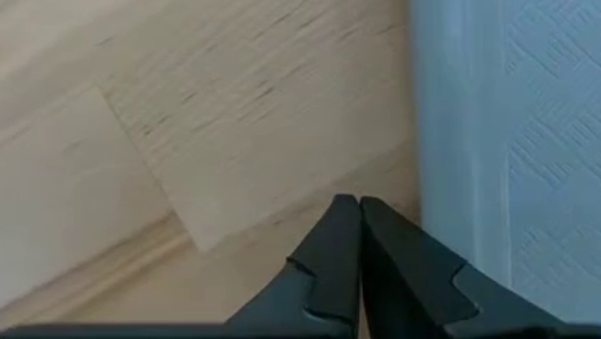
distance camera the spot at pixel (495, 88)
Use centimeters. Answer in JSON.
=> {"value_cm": 10.3}
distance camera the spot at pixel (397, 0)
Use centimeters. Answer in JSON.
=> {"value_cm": 10.1}
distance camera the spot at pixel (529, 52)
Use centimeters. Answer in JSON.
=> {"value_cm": 10.2}
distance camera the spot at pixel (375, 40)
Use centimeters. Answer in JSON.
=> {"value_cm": 10.3}
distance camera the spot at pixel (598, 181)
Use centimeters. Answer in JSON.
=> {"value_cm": 10.7}
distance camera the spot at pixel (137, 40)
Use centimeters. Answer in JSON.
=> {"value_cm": 10.4}
